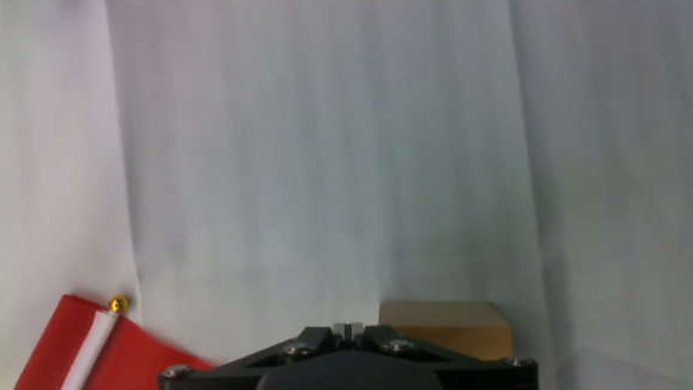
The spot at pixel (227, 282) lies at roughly 0.295 m from the camera.
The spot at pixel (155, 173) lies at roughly 0.298 m from the camera.
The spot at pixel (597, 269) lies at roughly 0.285 m from the camera.
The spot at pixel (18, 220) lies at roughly 0.300 m from the camera.
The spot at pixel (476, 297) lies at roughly 0.288 m from the camera.
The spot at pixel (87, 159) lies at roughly 0.299 m from the camera.
